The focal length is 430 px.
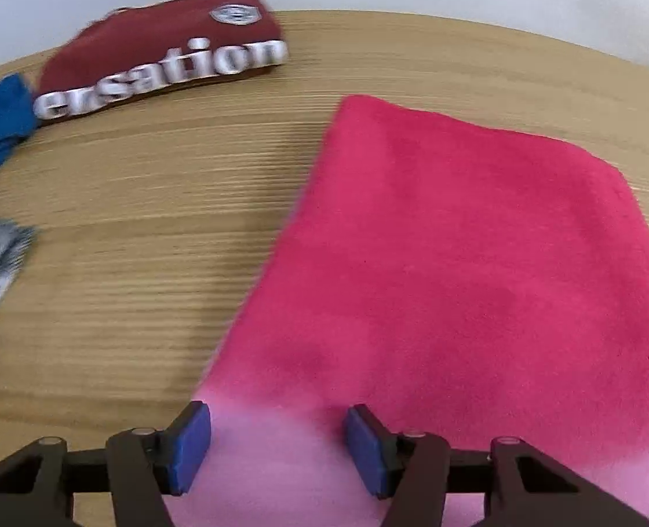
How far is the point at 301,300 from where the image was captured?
18.7 cm

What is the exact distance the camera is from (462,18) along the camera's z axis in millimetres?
593

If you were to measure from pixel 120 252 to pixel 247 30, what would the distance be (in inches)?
10.66

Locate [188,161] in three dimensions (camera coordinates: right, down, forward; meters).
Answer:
(-0.106, -0.083, 0.328)

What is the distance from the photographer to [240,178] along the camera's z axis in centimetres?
31.3

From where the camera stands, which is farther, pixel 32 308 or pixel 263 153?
pixel 263 153

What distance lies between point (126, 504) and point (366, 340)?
125 mm

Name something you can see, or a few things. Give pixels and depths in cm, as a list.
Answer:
- table (146, 270): 25.5 cm

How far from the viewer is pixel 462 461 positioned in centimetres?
9.1

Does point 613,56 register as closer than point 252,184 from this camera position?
No

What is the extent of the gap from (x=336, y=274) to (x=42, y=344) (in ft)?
0.585

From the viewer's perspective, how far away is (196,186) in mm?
308

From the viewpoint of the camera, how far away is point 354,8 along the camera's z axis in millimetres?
582

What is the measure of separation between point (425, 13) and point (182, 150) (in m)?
0.479

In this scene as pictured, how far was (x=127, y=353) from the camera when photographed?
0.216m

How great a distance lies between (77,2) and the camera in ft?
1.690

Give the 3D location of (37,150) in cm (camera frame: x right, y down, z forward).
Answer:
(-28.0, -12.1, 35.6)

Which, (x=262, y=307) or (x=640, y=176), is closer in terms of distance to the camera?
(x=262, y=307)
